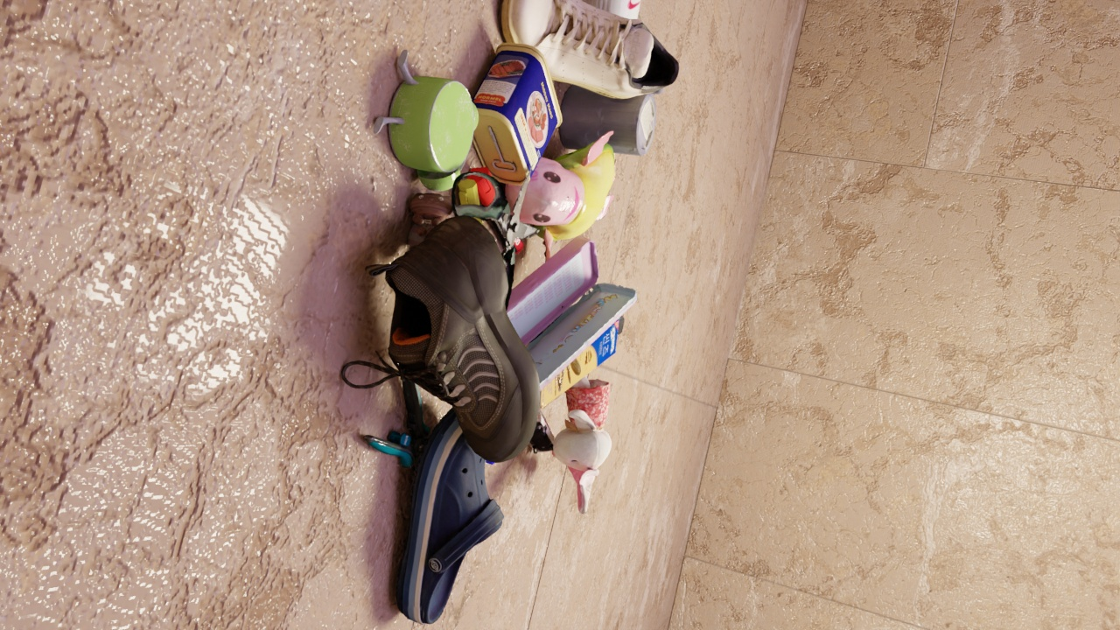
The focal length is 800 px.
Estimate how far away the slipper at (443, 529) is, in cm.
84.8
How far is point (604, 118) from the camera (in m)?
1.000
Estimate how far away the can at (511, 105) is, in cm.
83.4
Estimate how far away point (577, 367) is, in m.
1.026
